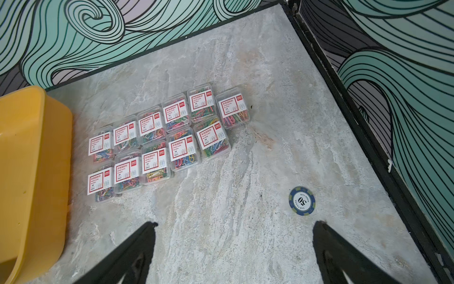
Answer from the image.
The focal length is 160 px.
Q: Compared with the jaws, is the blue poker chip at column 301, row 201 on the left or the right?
A: right
Q: Check the distance from my fingertips to the paper clip boxes at column 182, row 148. I need it in centimeters. Number only.
A: 21.7
